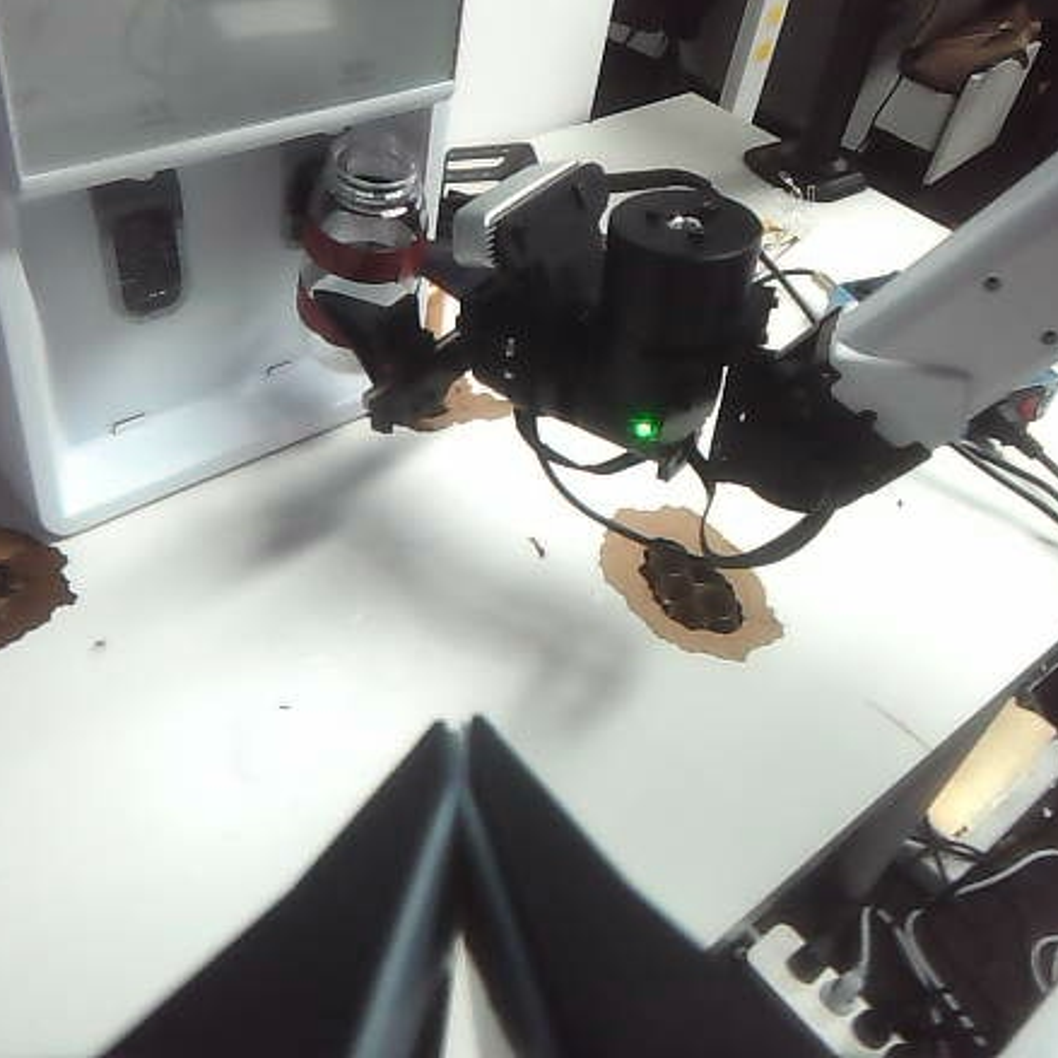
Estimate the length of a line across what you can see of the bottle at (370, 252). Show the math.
Physical span ≈ 5.9 cm
Edges: (304, 249), (420, 256)
Apparent span = √((420 − 304)² + (256 − 249)²) = 116 px
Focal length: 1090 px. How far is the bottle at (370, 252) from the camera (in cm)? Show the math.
Depth = focal length × physical span / apparent span = 1090 × 5.9 / 116 = 55.4 cm
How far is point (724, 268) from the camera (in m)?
0.407
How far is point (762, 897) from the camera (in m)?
0.485
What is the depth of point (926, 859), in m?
1.245
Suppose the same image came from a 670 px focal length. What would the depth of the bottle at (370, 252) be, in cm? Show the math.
Depth = focal length × physical span / apparent span = 670 × 5.9 / 116 = 34.1 cm
